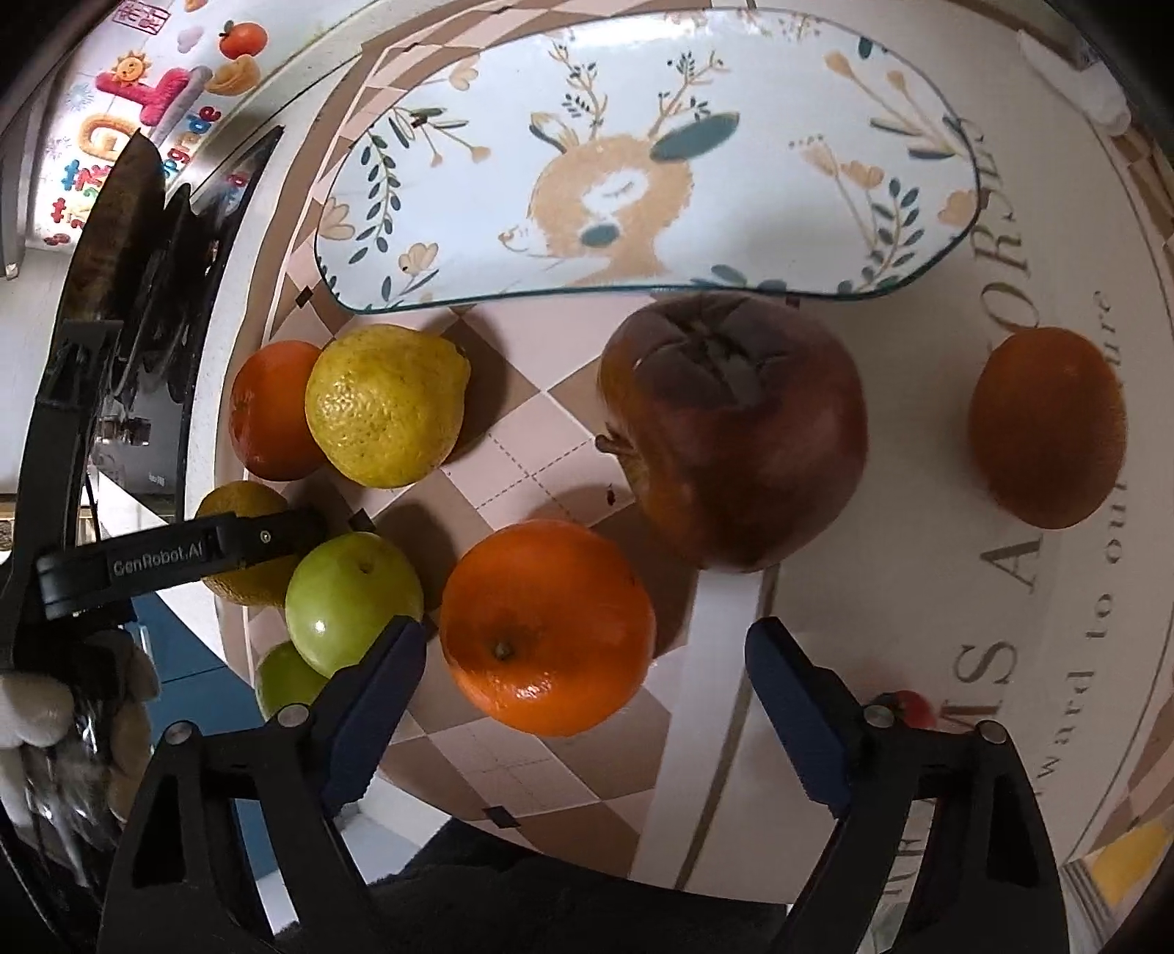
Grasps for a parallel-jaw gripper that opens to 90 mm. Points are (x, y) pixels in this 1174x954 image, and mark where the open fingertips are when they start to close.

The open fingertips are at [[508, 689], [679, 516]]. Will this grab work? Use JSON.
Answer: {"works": false, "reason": "blocked"}

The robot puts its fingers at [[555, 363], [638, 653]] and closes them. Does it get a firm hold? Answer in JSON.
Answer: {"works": false, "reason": "finger_hits_object"}

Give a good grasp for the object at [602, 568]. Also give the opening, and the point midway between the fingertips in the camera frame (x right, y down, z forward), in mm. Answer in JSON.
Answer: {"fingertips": [[492, 505], [638, 728]], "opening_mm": 82, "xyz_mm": [-6, 35, 131]}

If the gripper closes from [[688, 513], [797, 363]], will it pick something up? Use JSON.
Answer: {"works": false, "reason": "too_narrow"}

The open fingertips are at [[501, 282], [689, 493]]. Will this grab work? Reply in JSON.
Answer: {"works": false, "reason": "finger_hits_object"}

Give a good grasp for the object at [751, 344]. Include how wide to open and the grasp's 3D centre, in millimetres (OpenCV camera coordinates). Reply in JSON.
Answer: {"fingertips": [[568, 445], [896, 410]], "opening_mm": 83, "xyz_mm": [35, -17, 101]}

